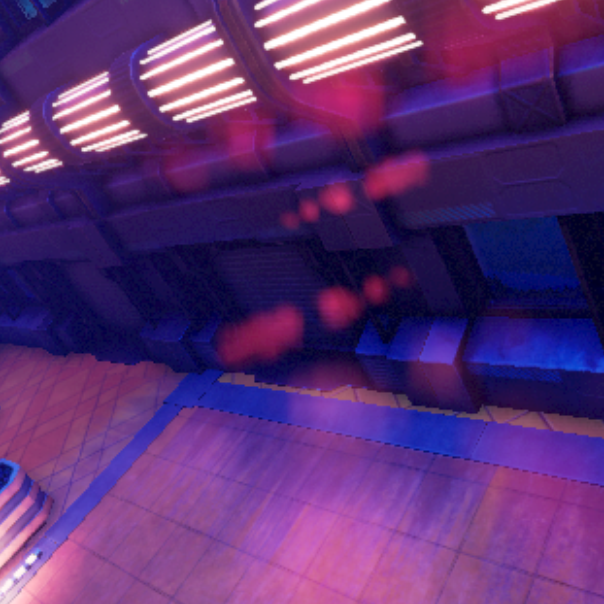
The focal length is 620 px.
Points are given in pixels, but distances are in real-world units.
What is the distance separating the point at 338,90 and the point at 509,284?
9.16 ft

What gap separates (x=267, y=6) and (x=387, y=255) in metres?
3.12

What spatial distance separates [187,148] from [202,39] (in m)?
2.75

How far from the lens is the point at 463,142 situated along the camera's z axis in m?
4.95

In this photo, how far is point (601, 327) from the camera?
5.33m

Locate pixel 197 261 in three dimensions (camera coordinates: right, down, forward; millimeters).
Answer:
(-1498, -640, 9127)

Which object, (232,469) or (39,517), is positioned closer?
(232,469)

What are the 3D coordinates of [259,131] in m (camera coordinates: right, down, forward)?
(-0.44, -1.85, 6.53)

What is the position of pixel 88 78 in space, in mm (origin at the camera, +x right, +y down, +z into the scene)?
(-2389, -2546, 6943)

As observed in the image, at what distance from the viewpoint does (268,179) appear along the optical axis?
261 inches

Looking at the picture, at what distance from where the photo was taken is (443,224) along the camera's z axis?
17.6 ft

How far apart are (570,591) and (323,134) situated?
4370 millimetres

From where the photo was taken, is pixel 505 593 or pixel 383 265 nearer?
pixel 505 593

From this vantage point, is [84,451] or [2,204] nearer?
[84,451]

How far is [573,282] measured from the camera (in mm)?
5889

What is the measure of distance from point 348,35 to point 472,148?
141cm

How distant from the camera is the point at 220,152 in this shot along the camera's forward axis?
7.05 metres

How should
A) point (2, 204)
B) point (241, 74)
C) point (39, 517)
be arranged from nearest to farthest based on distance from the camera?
point (241, 74) < point (39, 517) < point (2, 204)

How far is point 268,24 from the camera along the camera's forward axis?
4324 mm

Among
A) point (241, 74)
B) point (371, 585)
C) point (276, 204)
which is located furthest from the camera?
point (276, 204)

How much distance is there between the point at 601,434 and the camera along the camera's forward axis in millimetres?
5797

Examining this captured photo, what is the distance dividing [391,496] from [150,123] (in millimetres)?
4383

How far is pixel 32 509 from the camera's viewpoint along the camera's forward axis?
8.99 metres
